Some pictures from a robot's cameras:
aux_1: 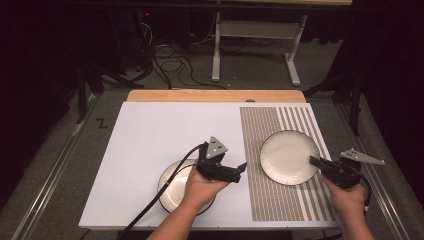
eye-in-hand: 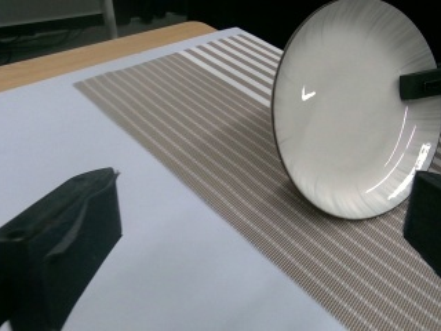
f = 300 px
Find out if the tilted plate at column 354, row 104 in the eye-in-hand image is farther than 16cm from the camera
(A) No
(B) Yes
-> B
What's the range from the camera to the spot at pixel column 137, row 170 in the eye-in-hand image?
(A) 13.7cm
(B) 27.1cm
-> B
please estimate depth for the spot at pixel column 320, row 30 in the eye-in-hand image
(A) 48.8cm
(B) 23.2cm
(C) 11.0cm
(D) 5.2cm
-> B
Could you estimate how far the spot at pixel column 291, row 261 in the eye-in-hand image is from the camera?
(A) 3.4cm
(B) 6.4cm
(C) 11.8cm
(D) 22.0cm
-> D
